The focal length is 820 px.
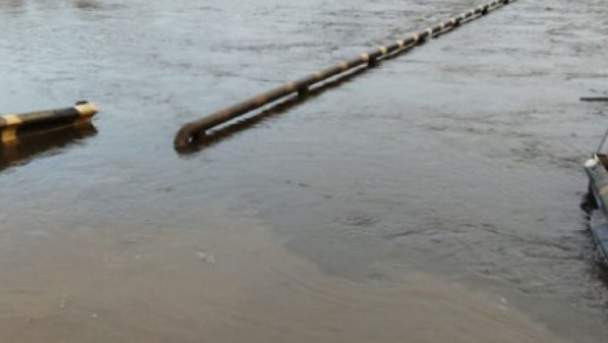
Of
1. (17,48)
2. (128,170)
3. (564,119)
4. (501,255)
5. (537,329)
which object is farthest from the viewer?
(17,48)

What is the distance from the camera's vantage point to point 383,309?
3742mm

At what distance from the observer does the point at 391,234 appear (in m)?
4.58

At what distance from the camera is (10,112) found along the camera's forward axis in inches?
285

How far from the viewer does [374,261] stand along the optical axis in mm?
4245

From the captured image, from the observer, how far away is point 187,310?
3.73 metres

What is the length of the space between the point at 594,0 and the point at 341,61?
29.3 ft

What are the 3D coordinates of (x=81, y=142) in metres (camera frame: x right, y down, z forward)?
(-1.74, -0.23, 6.43)

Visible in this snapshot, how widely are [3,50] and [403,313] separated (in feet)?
26.8

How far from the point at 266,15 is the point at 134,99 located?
6653 millimetres

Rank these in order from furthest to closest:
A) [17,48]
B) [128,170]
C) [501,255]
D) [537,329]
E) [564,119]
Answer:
[17,48]
[564,119]
[128,170]
[501,255]
[537,329]

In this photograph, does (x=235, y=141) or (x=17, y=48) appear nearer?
(x=235, y=141)

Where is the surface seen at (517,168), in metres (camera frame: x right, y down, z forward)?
(1.51, -0.02, 5.76)

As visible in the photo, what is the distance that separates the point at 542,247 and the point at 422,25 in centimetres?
921

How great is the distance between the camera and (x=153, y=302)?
3.80 meters

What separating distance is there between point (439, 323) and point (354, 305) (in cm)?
40

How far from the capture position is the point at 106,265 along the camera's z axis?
13.7 ft

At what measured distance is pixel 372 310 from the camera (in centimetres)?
373

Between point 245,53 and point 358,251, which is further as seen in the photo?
point 245,53

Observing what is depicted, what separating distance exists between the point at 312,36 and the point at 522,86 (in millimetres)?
4200

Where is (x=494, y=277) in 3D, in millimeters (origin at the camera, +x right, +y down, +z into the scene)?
(937, 518, 4038)

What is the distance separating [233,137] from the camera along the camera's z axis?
661cm
